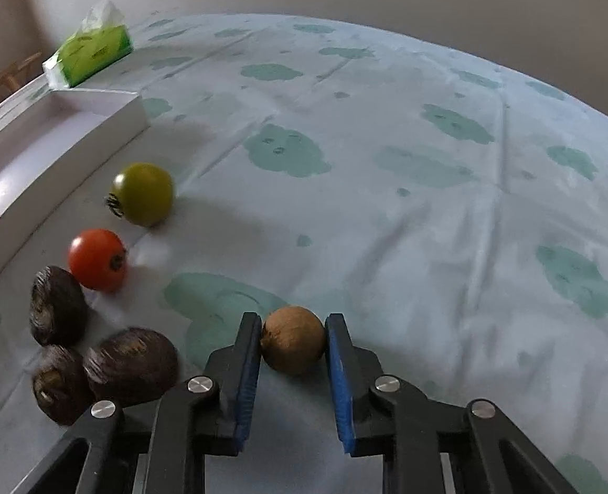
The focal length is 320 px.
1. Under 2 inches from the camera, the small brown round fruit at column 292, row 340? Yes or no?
No
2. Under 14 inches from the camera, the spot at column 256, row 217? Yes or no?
Yes
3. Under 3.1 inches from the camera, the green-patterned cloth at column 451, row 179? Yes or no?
No
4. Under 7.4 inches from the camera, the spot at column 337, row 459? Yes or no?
Yes
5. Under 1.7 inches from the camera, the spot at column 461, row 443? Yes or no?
No
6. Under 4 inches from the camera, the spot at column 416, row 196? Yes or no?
No
